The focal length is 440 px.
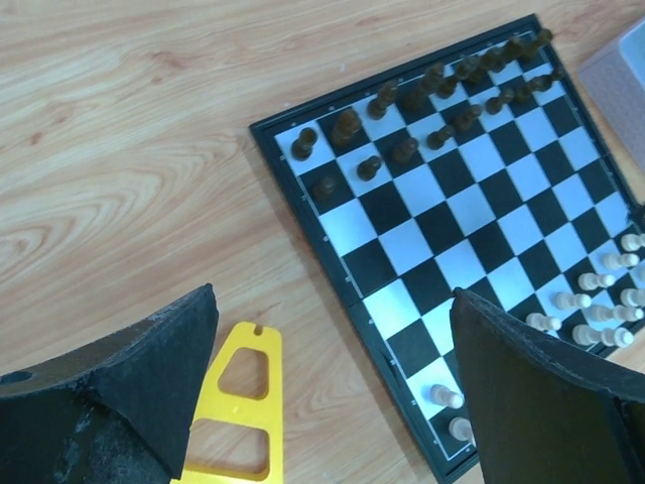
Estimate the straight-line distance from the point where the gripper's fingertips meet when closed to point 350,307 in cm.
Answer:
18.6

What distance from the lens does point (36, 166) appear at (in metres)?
0.315

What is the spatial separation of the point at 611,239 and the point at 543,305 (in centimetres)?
10.5

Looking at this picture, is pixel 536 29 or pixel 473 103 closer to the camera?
pixel 473 103

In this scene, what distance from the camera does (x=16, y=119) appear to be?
31.7 centimetres

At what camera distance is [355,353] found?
348 mm

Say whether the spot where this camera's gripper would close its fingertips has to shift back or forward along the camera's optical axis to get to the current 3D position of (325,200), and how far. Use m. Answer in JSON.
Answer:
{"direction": "forward", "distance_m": 0.191}

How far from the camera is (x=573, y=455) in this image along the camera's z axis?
2.81 inches

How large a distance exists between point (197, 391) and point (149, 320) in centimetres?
3.2

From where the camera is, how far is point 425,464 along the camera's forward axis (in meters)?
0.347

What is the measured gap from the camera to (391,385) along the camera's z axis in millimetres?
329

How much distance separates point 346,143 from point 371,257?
3.71 inches

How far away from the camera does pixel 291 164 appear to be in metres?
0.338

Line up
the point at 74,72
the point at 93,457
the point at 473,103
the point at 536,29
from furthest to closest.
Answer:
the point at 536,29
the point at 473,103
the point at 74,72
the point at 93,457

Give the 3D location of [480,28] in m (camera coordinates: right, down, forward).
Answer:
(0.159, -0.215, 0.432)

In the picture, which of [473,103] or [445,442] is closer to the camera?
[445,442]

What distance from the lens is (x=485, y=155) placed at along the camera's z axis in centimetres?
38.3

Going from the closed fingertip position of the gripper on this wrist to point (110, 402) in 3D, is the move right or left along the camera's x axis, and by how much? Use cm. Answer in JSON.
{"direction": "left", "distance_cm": 4.2}

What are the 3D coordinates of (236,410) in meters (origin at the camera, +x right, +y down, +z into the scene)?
(-0.060, 0.118, 0.306)

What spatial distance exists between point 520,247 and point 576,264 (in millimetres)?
62

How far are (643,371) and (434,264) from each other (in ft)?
0.844

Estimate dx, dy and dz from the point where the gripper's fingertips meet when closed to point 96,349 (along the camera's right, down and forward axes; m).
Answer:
(-0.051, 0.004, -0.057)

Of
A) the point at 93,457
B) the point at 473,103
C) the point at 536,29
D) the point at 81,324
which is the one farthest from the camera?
the point at 536,29

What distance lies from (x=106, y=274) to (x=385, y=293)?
0.675 feet

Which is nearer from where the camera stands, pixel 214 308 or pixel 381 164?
pixel 214 308

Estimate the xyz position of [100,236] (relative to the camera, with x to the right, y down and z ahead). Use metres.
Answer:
(-0.160, -0.004, 0.318)

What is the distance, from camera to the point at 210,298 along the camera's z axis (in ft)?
0.462
